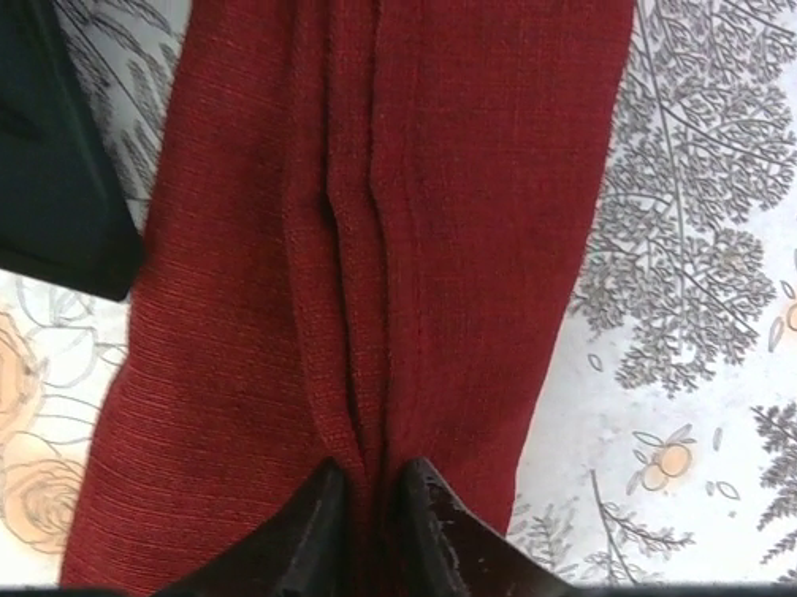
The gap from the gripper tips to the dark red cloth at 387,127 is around 0.074 m.
